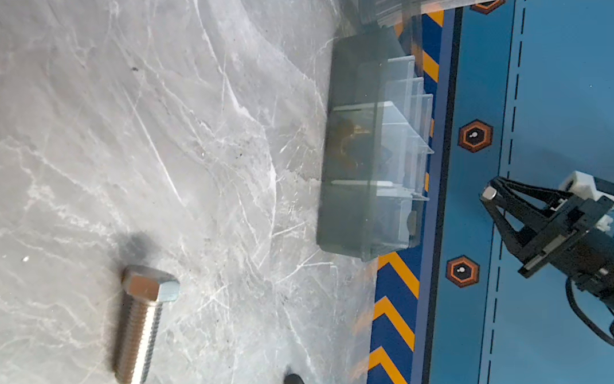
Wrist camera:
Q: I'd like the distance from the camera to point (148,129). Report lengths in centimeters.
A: Approx. 17.6 cm.
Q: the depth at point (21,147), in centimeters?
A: Approx. 11.7 cm.
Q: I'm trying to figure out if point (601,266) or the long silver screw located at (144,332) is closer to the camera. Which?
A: The long silver screw located at (144,332).
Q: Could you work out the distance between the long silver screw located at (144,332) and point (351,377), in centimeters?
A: Approx. 45.6 cm.
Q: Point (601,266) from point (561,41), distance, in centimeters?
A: Approx. 31.3 cm.
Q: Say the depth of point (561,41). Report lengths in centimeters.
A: Approx. 67.4 cm.
